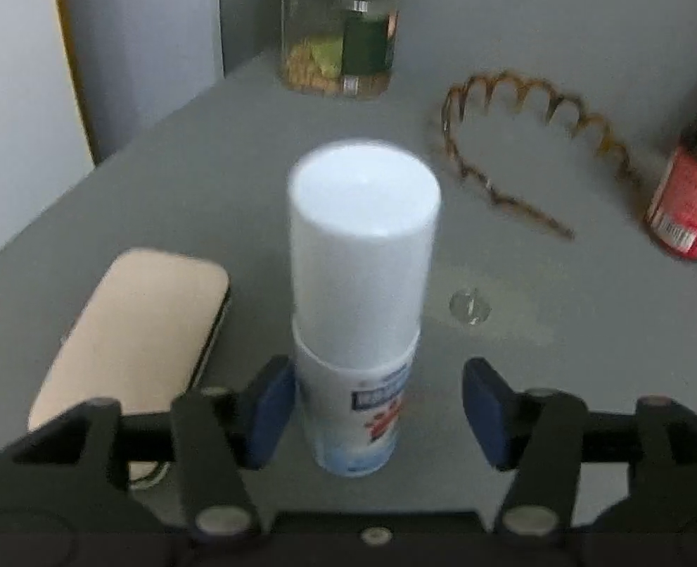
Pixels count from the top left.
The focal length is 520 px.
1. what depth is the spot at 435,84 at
443 mm
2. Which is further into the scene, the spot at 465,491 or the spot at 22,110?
The spot at 22,110
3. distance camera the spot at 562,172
353 mm
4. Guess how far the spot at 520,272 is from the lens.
282 mm
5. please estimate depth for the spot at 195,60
533 mm
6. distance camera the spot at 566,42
387 mm
